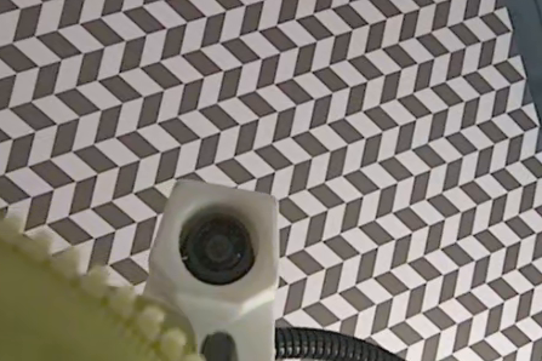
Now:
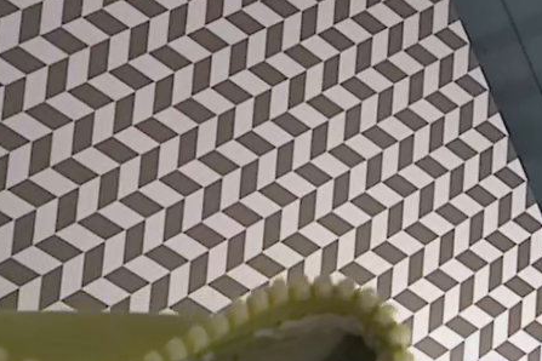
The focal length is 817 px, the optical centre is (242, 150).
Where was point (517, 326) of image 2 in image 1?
[538, 360]
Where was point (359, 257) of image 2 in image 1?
[394, 269]
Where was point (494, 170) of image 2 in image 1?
[534, 204]
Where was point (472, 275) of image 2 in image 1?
[501, 303]
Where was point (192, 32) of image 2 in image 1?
[261, 28]
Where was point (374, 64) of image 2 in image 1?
[431, 85]
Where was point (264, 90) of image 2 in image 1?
[323, 94]
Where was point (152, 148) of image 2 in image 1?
[209, 133]
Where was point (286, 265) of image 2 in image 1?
[323, 266]
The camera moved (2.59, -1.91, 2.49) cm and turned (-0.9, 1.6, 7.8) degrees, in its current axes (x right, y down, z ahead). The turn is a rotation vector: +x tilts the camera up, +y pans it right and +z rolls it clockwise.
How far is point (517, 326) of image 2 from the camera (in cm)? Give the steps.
Same point in image 1: (538, 360)
Lens distortion: small, but non-square pixels can throw off triangulation
Depth ≈ 82.3 cm
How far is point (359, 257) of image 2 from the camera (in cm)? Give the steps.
Same point in image 1: (394, 269)
Lens distortion: small, but non-square pixels can throw off triangulation
Depth ≈ 77.2 cm
